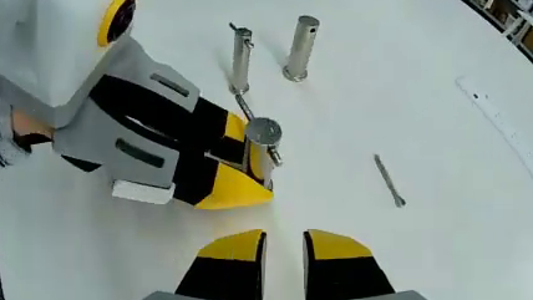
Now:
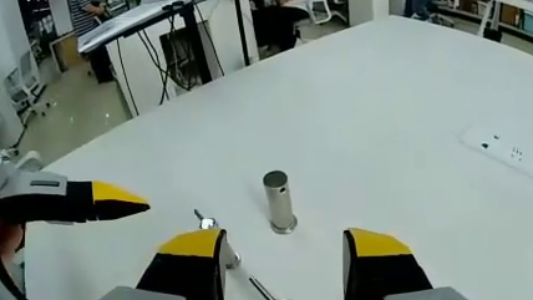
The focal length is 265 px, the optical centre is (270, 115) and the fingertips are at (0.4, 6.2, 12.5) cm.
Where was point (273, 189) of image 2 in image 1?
[305, 27]
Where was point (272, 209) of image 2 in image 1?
[292, 50]
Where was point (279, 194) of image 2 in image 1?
[307, 36]
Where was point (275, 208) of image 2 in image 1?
[296, 49]
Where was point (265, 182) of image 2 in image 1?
[300, 20]
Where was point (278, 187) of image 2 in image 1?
[310, 26]
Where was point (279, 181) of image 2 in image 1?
[311, 22]
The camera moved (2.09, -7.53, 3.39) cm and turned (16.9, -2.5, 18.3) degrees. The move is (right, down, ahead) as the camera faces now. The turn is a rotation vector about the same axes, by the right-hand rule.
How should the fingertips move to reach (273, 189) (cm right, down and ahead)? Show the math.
Same point in image 1: (305, 27)
Lens distortion: too large to triangulate
Depth ~ 19.9 cm
Right of the camera ~ 0.2 cm
Down from the camera ~ 5.8 cm
From the fingertips = (right, down, depth) - fingertips = (0.2, 5.8, 19.9) - (0.4, 6.2, 12.5) = (-0.2, -0.4, 7.4) cm
If I closed now, would that point be between the fingertips? no
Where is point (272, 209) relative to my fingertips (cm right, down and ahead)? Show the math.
Same point in image 1: (292, 50)
Lens distortion: too large to triangulate
Depth ~ 21.6 cm
Right of the camera ~ 0.1 cm
Down from the camera ~ 8.1 cm
From the fingertips = (right, down, depth) - fingertips = (0.1, 8.1, 21.6) - (0.4, 6.2, 12.5) = (-0.3, 1.9, 9.1) cm
If I closed now, would that point be between the fingertips? no
